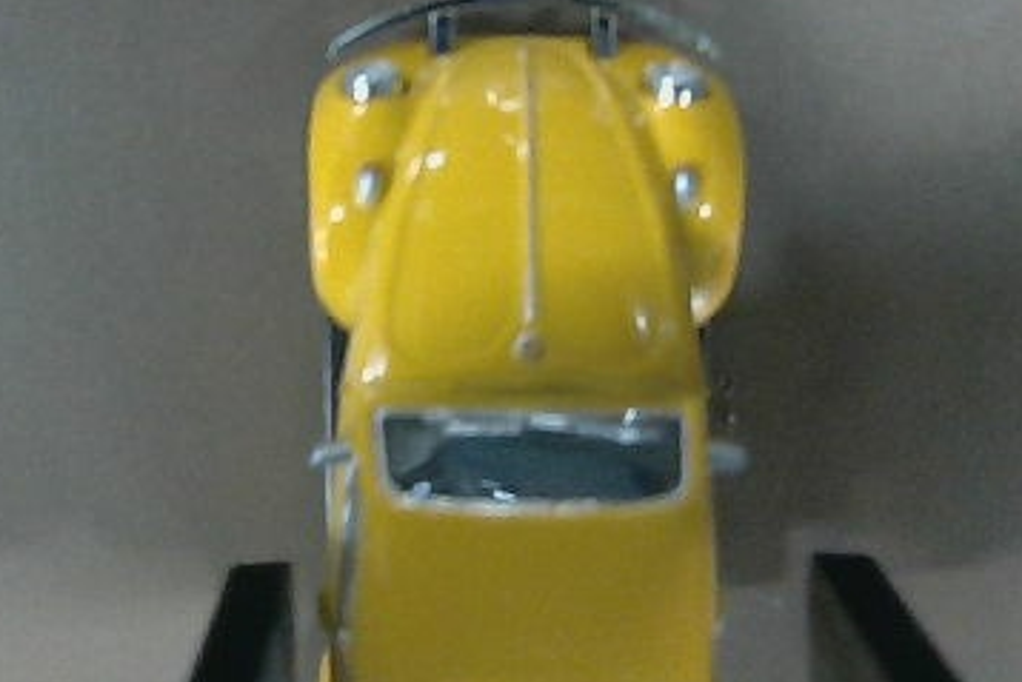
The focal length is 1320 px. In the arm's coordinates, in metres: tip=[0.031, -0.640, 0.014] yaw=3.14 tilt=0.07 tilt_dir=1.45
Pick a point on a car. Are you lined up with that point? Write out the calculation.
Car: at (529, 184)
Where the gripper would land: (546, 635)
Error right in the picture ≈ -0.003 m
Error up in the picture ≈ 0.059 m
Picture right, in the arm's axes = (cos(yaw), sin(yaw)) = (cos(3.14), sin(3.14)) = (-1.000, 0.002)
Picture up, in the arm's axes = (-sin(yaw), cos(yaw)) = (-0.002, -1.000)
Move = error right * picture right + error up * picture up = -0.003 * (-1.000, 0.002) + 0.059 * (-0.002, -1.000) = (0.003, -0.059) m
Target = tip + move = (0.031, -0.640) + (0.003, -0.059) = (0.034, -0.699) m
Length of the move = sqrt(0.003^2 + (-0.059)^2) = 0.059 m
Lined up (within 0.02 m)? 0.059 >= 0.02, so no
